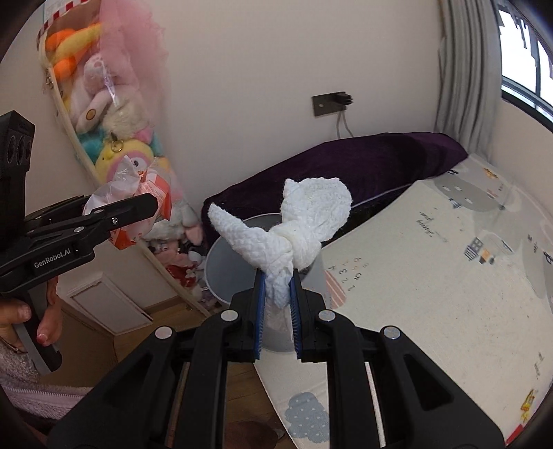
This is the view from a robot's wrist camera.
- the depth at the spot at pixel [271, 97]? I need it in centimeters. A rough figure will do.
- approximately 69 cm
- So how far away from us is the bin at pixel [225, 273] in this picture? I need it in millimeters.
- approximately 457 mm
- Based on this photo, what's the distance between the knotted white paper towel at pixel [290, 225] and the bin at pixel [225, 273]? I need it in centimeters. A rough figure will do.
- approximately 37 cm
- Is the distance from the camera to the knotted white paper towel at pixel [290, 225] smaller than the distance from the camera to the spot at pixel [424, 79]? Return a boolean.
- true
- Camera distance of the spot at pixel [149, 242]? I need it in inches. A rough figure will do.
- approximately 22 in
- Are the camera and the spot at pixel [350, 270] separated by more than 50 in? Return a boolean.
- false
